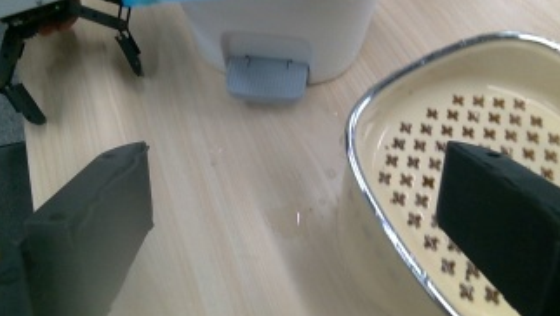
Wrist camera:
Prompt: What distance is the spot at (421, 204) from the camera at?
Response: 0.198 m

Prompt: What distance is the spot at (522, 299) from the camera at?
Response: 0.075 m

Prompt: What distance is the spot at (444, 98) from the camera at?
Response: 0.220 m

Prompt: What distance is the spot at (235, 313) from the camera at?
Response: 0.271 m

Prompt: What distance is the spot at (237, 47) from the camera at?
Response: 0.313 m

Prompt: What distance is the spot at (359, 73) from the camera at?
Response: 0.352 m

